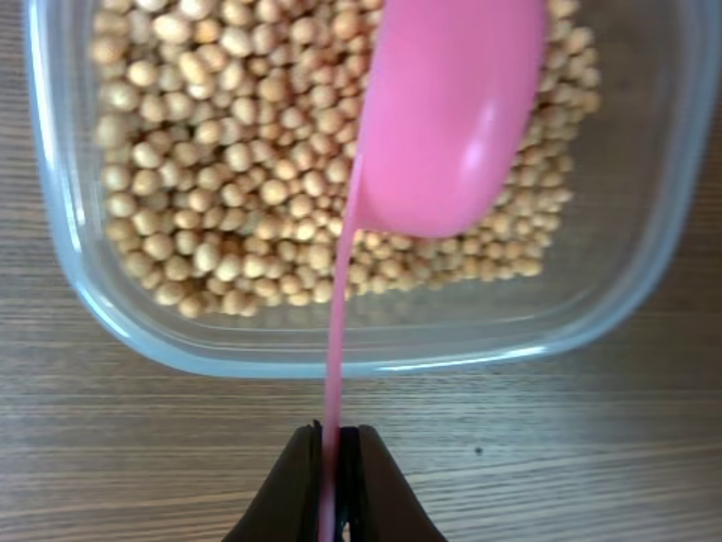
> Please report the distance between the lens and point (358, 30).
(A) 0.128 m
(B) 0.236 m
(A) 0.128 m
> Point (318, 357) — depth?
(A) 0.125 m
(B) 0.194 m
(A) 0.125 m
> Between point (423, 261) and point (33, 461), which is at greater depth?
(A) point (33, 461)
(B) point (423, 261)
(A) point (33, 461)
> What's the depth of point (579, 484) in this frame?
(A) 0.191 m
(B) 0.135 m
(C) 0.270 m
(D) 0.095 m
(C) 0.270 m
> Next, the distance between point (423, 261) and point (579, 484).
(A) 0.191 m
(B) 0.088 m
(A) 0.191 m
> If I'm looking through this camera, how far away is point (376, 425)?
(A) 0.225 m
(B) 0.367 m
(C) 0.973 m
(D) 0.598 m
(A) 0.225 m
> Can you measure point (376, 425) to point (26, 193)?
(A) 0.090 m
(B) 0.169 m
(B) 0.169 m
